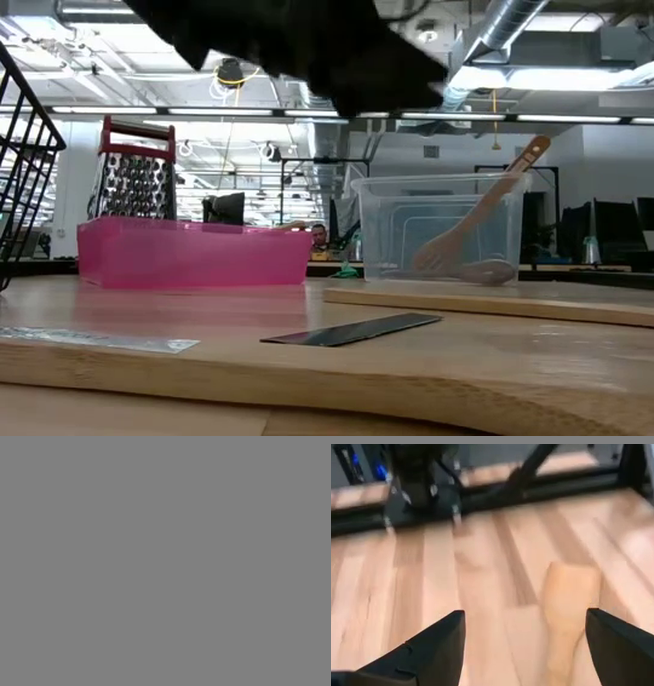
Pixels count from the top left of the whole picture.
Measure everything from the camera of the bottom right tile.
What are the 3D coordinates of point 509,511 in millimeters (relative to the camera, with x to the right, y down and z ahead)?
(30, -90, 474)

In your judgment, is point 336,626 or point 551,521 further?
point 551,521

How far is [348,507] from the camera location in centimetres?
49.9

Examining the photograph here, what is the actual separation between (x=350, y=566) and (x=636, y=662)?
412 mm

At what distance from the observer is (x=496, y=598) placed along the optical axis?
1.077 ft

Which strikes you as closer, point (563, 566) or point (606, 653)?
point (606, 653)

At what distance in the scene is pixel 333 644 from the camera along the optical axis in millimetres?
305

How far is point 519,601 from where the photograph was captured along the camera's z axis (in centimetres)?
32.0

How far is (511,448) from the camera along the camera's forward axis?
3072 mm

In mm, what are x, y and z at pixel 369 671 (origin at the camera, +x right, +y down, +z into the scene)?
(-26, 23, 60)

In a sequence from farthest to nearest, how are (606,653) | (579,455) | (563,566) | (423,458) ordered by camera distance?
(579,455) → (423,458) → (563,566) → (606,653)

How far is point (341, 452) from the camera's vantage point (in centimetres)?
214.5

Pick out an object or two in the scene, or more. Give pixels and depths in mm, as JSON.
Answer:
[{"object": "handle", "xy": [547, 675], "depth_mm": 250}]

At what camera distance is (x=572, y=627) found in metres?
0.28

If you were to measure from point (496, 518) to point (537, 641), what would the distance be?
24.2 cm

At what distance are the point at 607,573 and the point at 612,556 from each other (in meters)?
0.04

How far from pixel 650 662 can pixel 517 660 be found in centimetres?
21.0

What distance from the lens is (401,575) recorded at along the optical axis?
1.242ft
